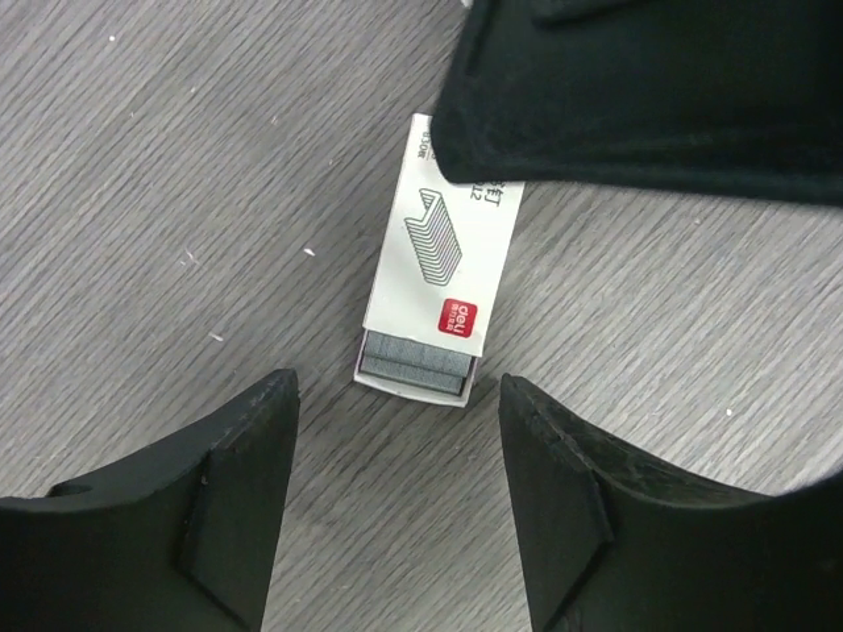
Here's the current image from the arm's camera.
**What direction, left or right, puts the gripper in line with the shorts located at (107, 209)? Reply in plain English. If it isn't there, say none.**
none

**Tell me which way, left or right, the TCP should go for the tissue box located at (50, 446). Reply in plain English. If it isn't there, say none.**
none

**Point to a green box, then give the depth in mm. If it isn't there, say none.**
none

